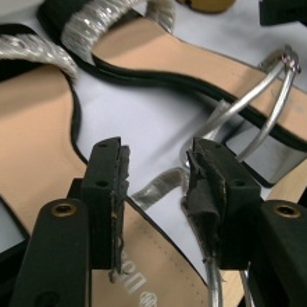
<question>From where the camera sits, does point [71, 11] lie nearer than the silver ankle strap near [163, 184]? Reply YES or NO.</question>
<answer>NO</answer>
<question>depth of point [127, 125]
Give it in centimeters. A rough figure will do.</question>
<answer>22 cm</answer>
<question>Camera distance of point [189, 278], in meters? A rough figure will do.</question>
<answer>0.13 m</answer>
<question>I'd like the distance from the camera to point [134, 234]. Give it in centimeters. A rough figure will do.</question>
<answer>13 cm</answer>
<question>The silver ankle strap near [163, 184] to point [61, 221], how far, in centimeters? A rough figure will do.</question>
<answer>8 cm</answer>
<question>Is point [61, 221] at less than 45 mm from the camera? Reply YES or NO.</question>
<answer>NO</answer>
